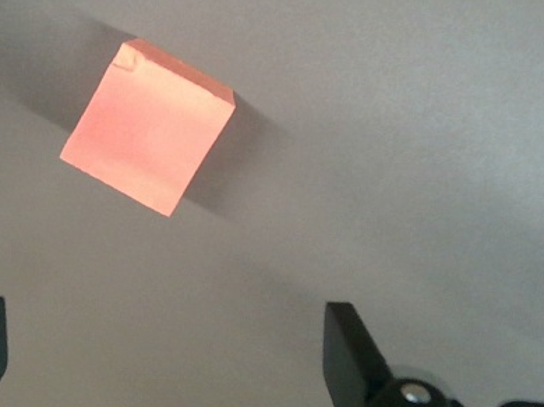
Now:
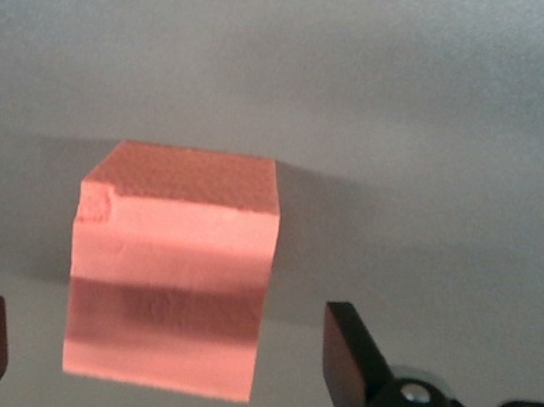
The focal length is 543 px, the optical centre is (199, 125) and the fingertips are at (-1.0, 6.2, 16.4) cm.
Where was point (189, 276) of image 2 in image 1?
[166, 123]
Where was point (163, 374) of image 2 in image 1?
[124, 181]
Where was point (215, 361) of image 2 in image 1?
[158, 187]
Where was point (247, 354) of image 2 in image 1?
[176, 193]
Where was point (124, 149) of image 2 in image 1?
[141, 42]
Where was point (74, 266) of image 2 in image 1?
[98, 92]
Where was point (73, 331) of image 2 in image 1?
[80, 131]
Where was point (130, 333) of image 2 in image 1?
[115, 146]
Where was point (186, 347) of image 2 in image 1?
[144, 170]
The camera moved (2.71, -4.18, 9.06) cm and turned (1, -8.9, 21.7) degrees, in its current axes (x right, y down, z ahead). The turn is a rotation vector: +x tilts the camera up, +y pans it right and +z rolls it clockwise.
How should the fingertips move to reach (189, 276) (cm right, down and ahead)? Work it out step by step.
Same point in image 1: (166, 123)
Lens distortion: small
With the camera's turn undone = (166, 123) rotated by (-1, 8.9, -21.7) degrees = (252, 129)
Disparity in y = 129 - 276 = -147 px
Pixels from centre = 129 - 125 = 4 px
Depth = (focal length * move down - pixels from centre * move ahead) / disparity = (543 * (-4.18) - 4 * 9.06) / (-147) = (-2269.74 - 36.24) / (-147) = -2305.98 / (-147) = 15.7 cm
Right of the camera = (x - centre x) * depth / focal length = (189 - 199) * 15.7 / 543 = -0.3 cm
Down from the camera = (y - centre y) * depth / focal length = (276 - 125) * 15.7 / 543 = 4.4 cm
From the fingertips = (right, down, depth) - fingertips = (-0.3, 4.4, 15.7) - (-1.0, 6.2, 16.4) = (0.7, -1.8, -0.7) cm
Would closing now pinch that exact spot? no
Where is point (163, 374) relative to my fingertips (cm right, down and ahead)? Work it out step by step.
Same point in image 1: (124, 181)
Lens distortion: small
With the camera's turn undone = (124, 181) rotated by (-1, 8.9, -21.7) degrees = (234, 198)
Disparity in y = 198 - 374 = -176 px
Pixels from centre = 198 - 125 = 73 px
Depth = (focal length * move down - pixels from centre * move ahead) / disparity = (543 * (-4.18) - 73 * 9.06) / (-176) = (-2269.74 - 661.38) / (-176) = -2931.12 / (-176) = 16.7 cm
Right of the camera = (x - centre x) * depth / focal length = (163 - 199) * 16.7 / 543 = -1.1 cm
Down from the camera = (y - centre y) * depth / focal length = (374 - 125) * 16.7 / 543 = 7.7 cm
From the fingertips = (right, down, depth) - fingertips = (-1.1, 7.7, 16.7) - (-1.0, 6.2, 16.4) = (-0.1, 1.5, 0.3) cm
Would closing now pinch that exact spot? maybe
